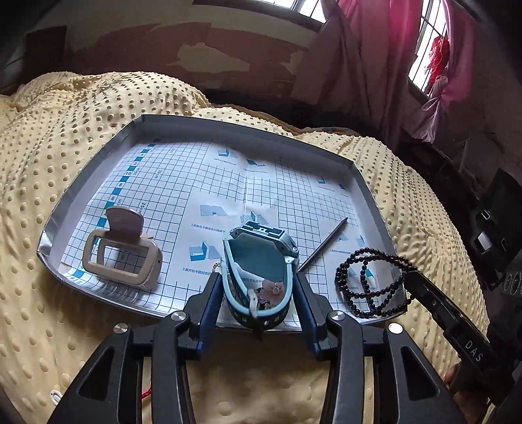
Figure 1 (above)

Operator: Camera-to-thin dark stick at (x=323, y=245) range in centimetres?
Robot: About 20.9 cm.
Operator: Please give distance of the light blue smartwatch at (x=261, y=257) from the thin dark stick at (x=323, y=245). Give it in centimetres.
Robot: About 10.4 cm.
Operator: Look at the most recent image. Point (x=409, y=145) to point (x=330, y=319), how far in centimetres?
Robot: About 132.8 cm.
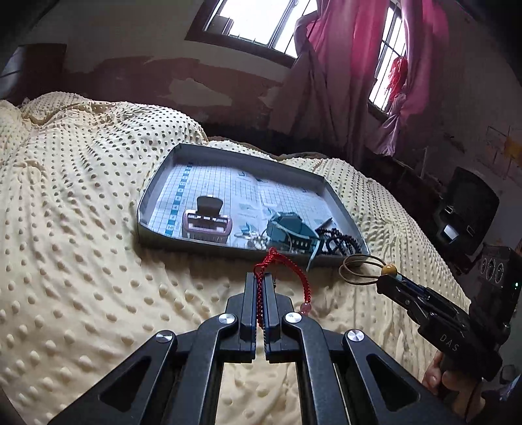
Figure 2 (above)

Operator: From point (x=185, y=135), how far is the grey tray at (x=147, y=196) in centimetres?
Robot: About 29.1 cm.
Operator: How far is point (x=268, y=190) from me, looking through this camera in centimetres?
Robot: About 39.2 cm.
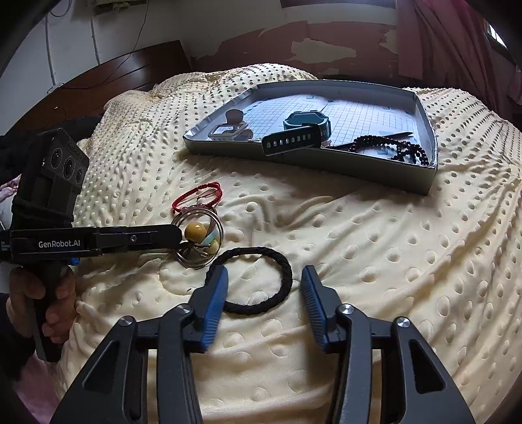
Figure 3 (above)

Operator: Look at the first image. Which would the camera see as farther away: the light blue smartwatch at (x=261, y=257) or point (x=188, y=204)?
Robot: Point (x=188, y=204).
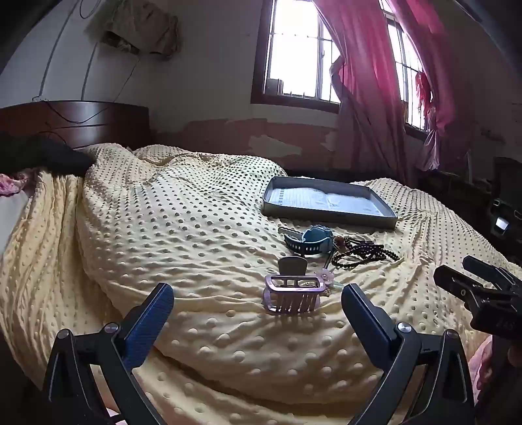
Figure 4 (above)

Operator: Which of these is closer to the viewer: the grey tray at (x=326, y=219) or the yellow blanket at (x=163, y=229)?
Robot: The yellow blanket.
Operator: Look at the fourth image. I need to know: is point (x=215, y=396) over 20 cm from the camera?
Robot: No.
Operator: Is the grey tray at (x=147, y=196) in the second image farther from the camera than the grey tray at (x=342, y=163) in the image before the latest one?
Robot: Yes.
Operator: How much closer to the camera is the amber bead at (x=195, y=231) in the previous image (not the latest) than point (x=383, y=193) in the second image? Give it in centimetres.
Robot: 50.8 cm.
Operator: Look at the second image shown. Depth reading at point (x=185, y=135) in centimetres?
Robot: About 45.4 cm.
